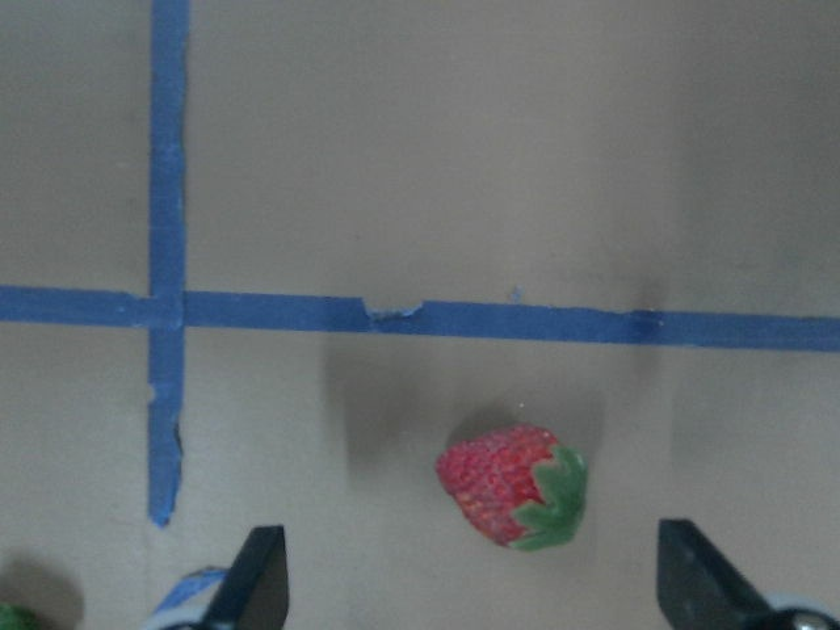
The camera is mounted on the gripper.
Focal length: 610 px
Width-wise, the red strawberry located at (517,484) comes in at 3 cm.
